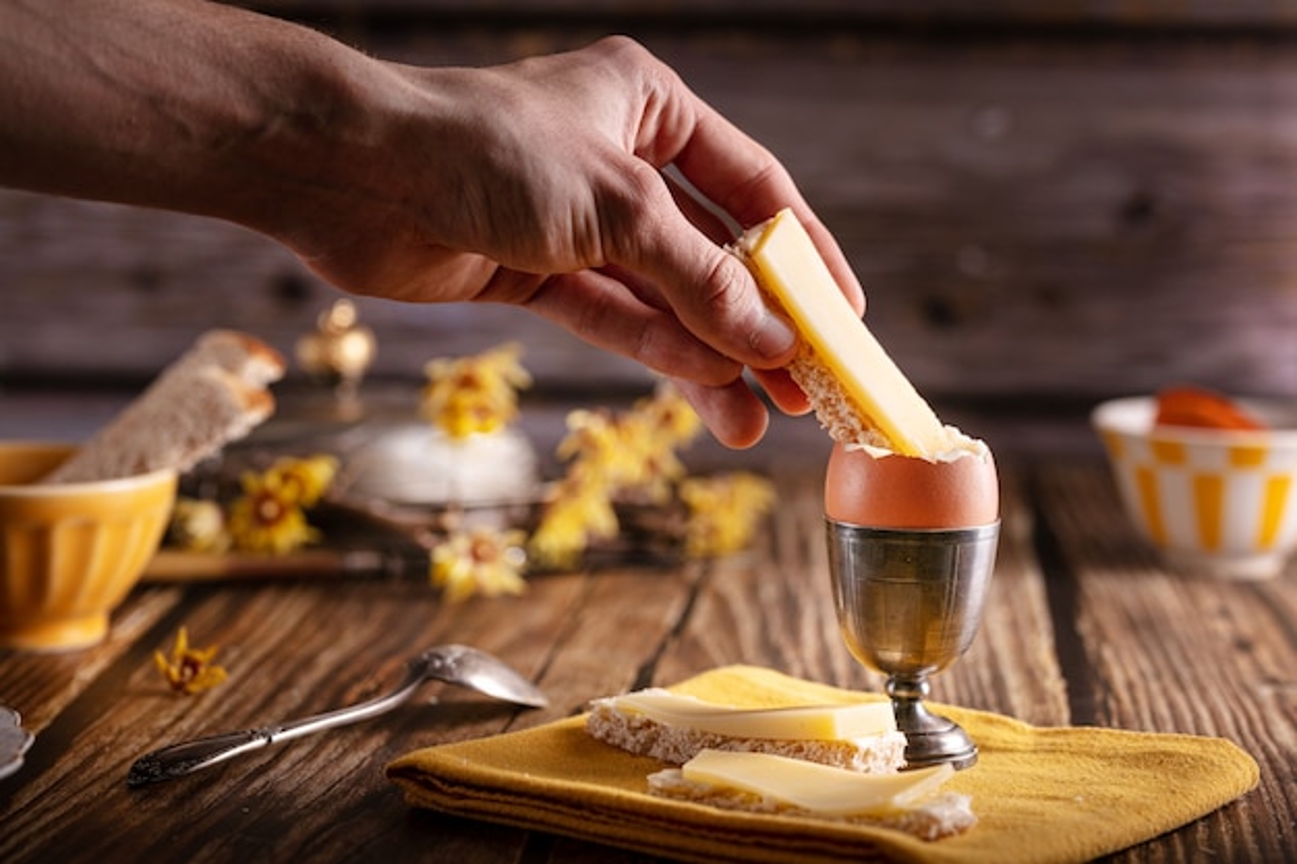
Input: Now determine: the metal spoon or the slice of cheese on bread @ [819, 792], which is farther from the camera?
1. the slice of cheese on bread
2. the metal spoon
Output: 2
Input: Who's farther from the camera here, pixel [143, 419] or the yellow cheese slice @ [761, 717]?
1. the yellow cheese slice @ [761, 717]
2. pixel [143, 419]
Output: 2
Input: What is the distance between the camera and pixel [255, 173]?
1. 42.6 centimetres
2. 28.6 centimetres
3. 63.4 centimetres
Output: 3
